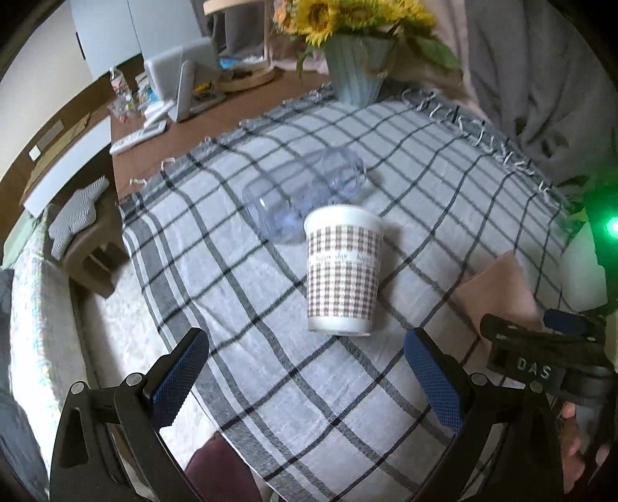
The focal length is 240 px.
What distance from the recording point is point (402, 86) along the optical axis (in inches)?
15.46

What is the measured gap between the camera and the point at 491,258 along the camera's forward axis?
0.755ft

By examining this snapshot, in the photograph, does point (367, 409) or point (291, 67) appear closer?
point (367, 409)

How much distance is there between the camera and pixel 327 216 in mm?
184

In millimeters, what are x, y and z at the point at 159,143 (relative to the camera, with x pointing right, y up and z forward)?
(-315, 255, 392)

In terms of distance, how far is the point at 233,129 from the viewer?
36.9 centimetres

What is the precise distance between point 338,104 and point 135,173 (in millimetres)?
429

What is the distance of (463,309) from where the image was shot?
205mm

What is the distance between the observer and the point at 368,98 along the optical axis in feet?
1.271

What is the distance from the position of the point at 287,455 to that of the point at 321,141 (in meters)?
0.397

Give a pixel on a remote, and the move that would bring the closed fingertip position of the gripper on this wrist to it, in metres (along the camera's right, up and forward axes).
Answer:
(134, 137), offset (-0.404, 0.331, 0.264)

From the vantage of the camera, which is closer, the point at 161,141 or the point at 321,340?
the point at 321,340

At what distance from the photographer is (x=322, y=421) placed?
0.548ft

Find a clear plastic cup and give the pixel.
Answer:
(301,192)

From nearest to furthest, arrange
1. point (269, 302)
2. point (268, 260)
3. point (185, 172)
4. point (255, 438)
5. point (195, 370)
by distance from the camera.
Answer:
point (195, 370) → point (255, 438) → point (269, 302) → point (268, 260) → point (185, 172)

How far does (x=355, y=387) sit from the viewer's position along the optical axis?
18.0 cm

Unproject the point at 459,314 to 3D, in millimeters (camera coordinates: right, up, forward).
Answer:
(157, -53, 203)

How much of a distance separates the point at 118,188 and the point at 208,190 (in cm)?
23.4

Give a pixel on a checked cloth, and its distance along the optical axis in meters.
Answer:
(270, 347), 0.200 meters

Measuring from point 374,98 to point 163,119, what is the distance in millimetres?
512

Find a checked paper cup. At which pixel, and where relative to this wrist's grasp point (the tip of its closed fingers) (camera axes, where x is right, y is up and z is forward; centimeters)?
[341,270], offset (2.6, 2.9, 3.8)
